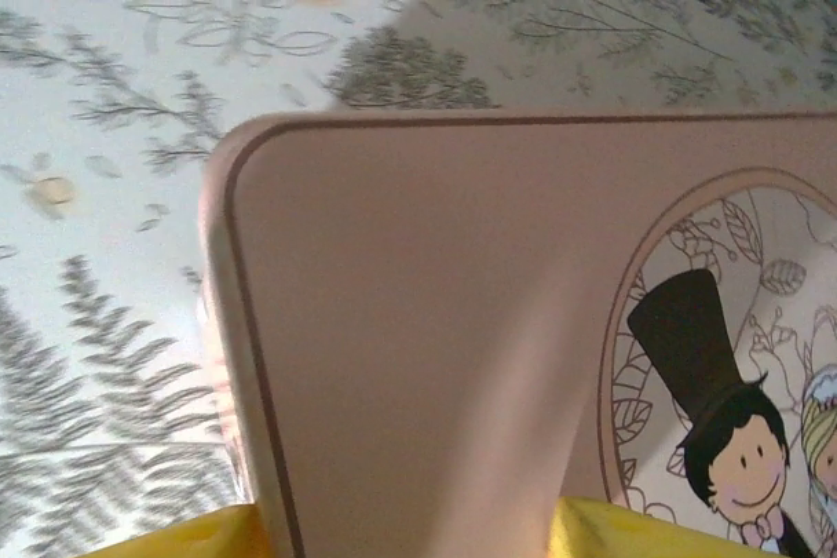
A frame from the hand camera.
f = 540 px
the pale floral-printed table cover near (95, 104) left/right from fingers: 4 inches to the left
the pale floral-printed table cover along-axis offset from the jaw tips: 4 inches
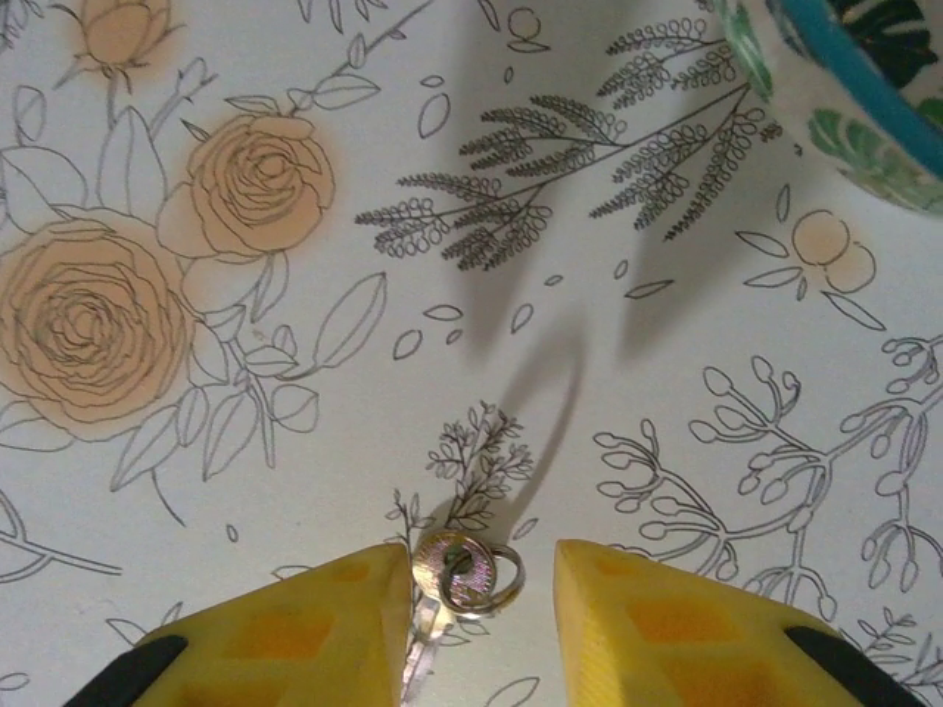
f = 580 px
the pale floral-printed table cover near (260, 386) along-axis offset from the jaw tips: 1 inch
